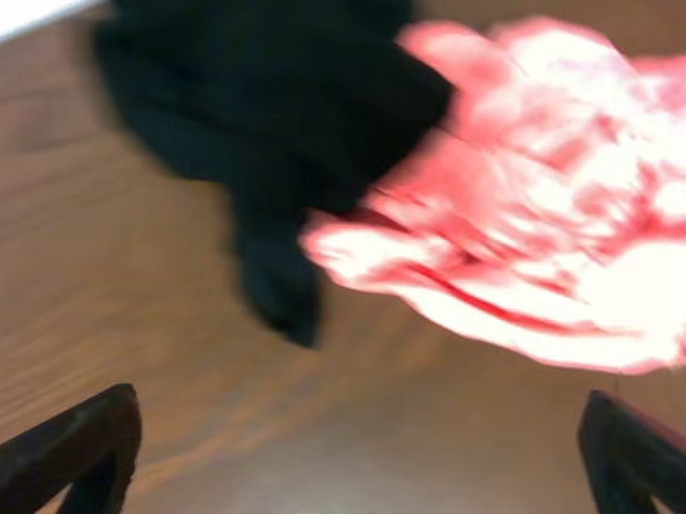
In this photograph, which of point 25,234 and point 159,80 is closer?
point 159,80

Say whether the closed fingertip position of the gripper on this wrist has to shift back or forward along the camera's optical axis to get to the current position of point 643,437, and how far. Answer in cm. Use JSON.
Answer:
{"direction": "back", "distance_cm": 2.1}

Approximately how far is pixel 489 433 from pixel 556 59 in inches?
9.32

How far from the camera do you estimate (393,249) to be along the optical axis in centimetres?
27.8

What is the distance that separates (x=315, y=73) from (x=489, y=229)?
144 millimetres

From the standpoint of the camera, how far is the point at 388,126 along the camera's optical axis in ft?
0.92

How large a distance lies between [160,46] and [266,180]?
4.49 inches

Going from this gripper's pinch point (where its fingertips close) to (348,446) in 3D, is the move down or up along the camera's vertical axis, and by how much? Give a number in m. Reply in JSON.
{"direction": "down", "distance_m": 0.079}

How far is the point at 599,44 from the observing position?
28.9 cm

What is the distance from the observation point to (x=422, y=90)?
282 millimetres

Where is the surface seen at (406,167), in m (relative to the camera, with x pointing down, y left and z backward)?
(-0.054, -0.038, -0.277)

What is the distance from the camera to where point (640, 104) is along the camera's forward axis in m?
0.27

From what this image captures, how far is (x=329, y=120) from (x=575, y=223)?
159 mm

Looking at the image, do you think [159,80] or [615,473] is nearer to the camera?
[615,473]

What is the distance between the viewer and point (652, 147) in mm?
269

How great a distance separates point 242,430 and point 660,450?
0.25m

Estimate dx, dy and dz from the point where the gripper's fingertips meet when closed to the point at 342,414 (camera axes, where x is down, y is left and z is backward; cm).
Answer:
(6.1, 0.4, -18.6)

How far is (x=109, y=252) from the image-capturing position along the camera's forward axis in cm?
31.3

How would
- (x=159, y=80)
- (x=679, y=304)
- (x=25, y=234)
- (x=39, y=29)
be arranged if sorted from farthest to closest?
(x=39, y=29) → (x=25, y=234) → (x=159, y=80) → (x=679, y=304)

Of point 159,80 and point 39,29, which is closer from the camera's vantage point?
point 159,80

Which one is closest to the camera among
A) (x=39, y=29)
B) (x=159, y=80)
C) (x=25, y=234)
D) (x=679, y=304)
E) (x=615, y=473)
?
(x=615, y=473)

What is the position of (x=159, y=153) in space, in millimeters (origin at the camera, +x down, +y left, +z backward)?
(-68, 120, -307)

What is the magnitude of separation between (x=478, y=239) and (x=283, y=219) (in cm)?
11.7

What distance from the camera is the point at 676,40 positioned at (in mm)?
311

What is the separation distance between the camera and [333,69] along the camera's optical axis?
0.29m

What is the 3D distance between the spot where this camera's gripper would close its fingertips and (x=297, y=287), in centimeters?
18.9

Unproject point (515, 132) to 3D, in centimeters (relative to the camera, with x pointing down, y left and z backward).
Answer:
(-7.6, -10.5, -27.7)
